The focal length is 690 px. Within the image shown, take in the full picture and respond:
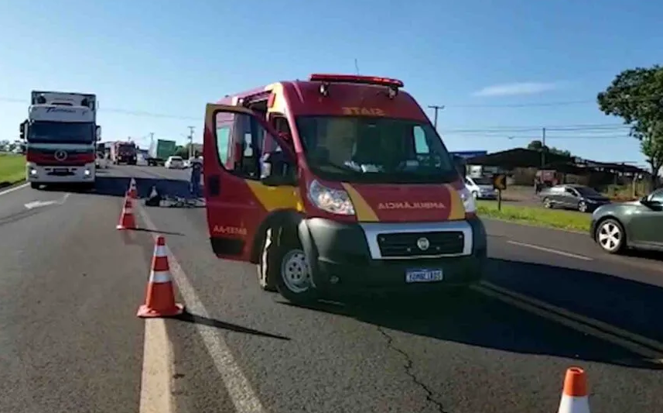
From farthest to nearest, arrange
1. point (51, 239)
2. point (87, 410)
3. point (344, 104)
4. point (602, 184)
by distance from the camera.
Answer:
point (602, 184)
point (51, 239)
point (344, 104)
point (87, 410)

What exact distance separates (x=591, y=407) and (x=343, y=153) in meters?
3.86

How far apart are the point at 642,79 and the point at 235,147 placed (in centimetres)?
5913

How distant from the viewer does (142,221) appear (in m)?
15.8

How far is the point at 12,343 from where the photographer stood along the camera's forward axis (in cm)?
559

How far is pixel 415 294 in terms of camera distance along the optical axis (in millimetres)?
7641

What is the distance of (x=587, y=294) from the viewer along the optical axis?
808 cm

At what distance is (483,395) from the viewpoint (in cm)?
452

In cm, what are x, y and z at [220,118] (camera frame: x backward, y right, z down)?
(-859, -138, -110)

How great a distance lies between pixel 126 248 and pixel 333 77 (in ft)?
17.0

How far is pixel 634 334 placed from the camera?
6193mm

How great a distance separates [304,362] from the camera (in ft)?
17.0

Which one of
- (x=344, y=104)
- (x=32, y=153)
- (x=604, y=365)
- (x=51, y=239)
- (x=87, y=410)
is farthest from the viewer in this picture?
(x=32, y=153)

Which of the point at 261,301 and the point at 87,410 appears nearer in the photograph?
the point at 87,410

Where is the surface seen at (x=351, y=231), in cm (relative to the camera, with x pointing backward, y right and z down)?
(-650, 19, 23)

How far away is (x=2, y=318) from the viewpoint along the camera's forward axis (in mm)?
6451

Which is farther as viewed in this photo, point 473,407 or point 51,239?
point 51,239

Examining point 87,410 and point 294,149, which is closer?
point 87,410

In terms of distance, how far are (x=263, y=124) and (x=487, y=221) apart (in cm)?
1344

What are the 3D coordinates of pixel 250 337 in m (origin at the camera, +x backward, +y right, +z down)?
(-5.83, -0.69, 1.11)

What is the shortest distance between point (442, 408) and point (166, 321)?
118 inches

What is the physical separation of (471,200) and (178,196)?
62.6 feet

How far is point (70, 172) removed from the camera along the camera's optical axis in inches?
1067
